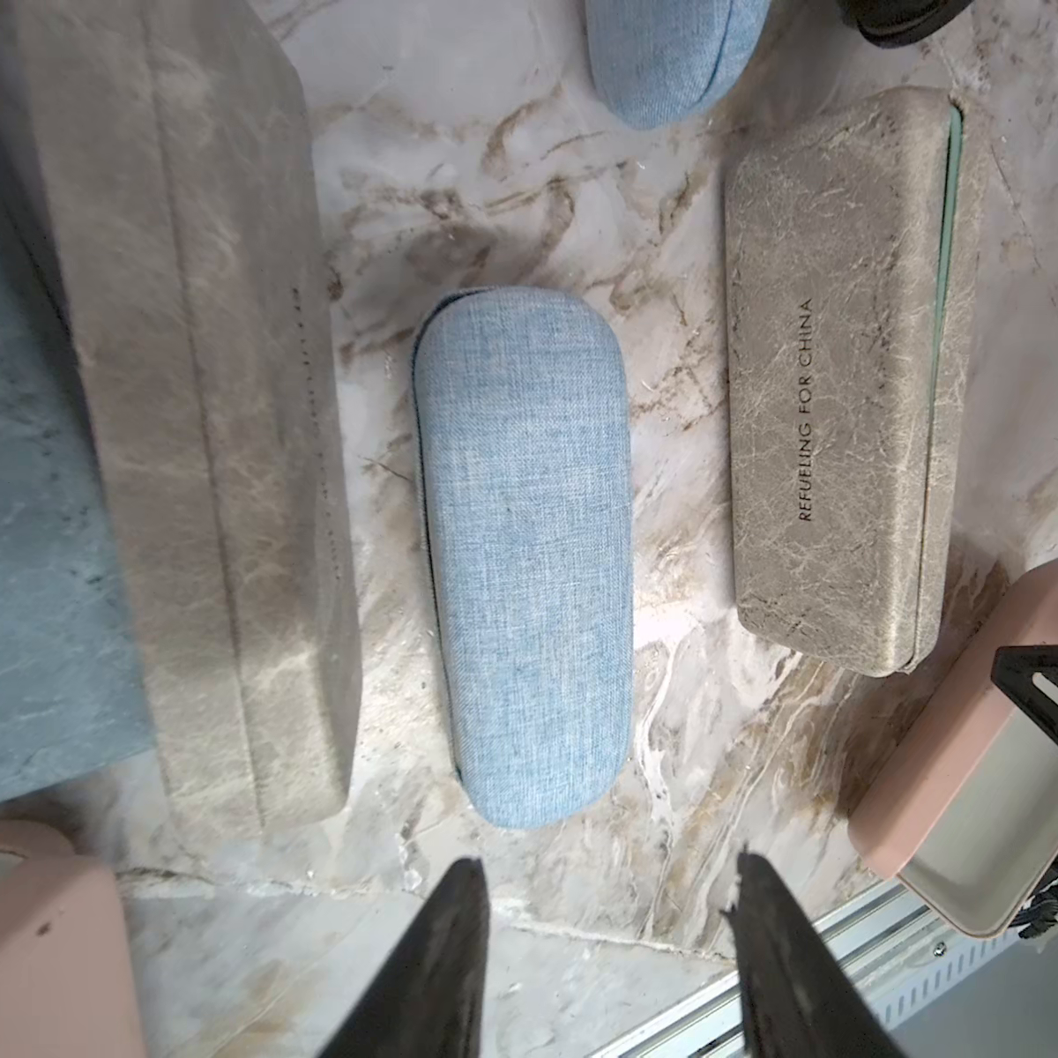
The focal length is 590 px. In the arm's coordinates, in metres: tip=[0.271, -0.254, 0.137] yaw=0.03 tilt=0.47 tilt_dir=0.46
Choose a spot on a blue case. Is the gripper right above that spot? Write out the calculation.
Blue case: pixel (521, 402)
Spot straight below the gripper: (489, 659)
Error right in the picture ≈ 0.013 m
Error up in the picture ≈ 0.067 m
Picture right, in the arm's axes = (cos(yaw), sin(yaw)) = (cos(0.03), sin(0.03)) = (1.000, 0.030)
Picture up, in the arm's axes = (-sin(yaw), cos(yaw)) = (-0.030, 1.000)
Move = error right × picture right + error up × picture up = 0.013 × (1.000, 0.030) + 0.067 × (-0.030, 1.000) = (0.011, 0.067) m
Goal = tip + move = (0.271, -0.254) + (0.011, 0.067) = (0.282, -0.187) m
Length of the move = √(0.011² + 0.067²) = 0.068 m
Lined up (within 0.02 m)? 0.068 ≥ 0.02, so no
